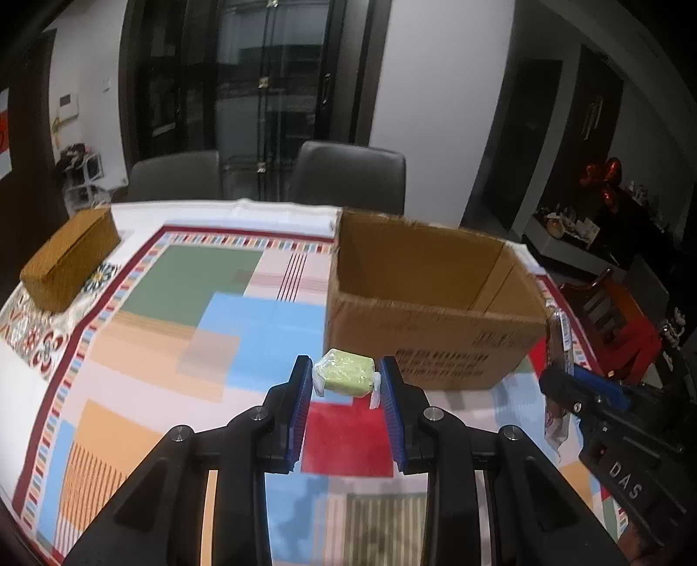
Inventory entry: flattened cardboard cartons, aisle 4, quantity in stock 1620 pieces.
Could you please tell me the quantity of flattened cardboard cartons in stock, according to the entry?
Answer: 1620 pieces
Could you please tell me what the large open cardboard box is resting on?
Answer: The table with the colourful cloth
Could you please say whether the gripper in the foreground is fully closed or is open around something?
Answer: Open, around a small pale-green item
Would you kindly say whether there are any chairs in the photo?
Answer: Yes, there are
The patchwork-coloured tablecloth near (182, 305) closer than point (495, 153)?
Answer: yes
Is point (276, 154) farther from the camera than point (316, 335), or is it the other way around?
Answer: point (276, 154)
